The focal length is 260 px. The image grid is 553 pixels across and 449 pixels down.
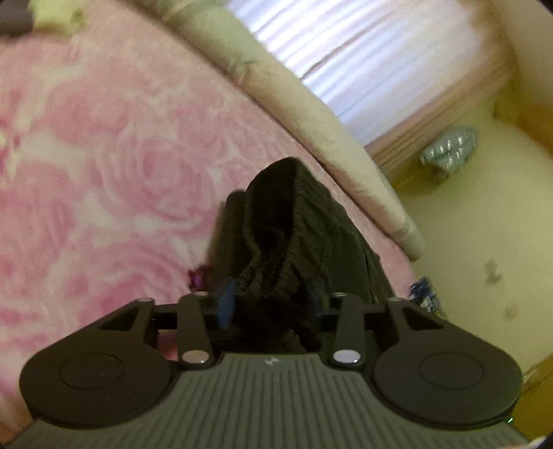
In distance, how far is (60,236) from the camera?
115 millimetres

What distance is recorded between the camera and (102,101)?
19.9 cm

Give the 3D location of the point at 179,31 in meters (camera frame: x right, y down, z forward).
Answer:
(-0.227, -0.466, 0.479)

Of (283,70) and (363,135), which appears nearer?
(283,70)

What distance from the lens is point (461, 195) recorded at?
1730mm

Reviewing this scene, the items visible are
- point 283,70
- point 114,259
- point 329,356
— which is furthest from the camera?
point 283,70

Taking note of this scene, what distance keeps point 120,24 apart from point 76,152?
1.219 ft

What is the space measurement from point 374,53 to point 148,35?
169.9cm

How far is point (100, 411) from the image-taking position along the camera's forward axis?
3.4 cm

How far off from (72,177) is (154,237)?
0.255 ft

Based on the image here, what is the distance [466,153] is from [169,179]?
2255mm

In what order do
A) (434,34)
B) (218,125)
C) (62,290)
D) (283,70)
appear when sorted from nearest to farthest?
(62,290)
(218,125)
(283,70)
(434,34)

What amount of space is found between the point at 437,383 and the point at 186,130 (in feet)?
1.10

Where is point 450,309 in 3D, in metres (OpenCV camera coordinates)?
(1.285, 0.642, 1.465)

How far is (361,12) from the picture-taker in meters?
1.28

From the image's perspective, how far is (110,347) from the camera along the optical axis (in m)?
0.06

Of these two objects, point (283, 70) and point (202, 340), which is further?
point (283, 70)

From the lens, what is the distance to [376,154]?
78.38 inches

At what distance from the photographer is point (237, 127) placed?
17.55 inches

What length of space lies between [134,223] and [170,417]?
15.7cm

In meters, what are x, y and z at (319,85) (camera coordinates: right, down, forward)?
(0.342, -0.982, 1.673)

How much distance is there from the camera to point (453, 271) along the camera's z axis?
62.30 inches

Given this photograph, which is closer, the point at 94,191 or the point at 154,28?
the point at 94,191
